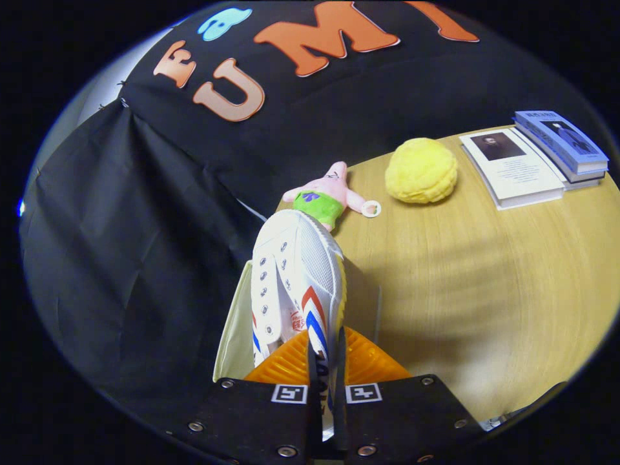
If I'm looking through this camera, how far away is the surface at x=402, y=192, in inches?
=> Maybe 15.0 inches.
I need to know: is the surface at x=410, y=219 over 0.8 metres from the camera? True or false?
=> false
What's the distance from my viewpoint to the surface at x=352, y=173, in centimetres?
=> Its depth is about 66.7 centimetres.
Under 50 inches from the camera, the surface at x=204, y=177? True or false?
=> true
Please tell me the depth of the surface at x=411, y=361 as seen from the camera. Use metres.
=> It's about 0.229 metres away.
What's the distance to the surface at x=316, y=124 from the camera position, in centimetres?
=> It's 68.2 centimetres away.
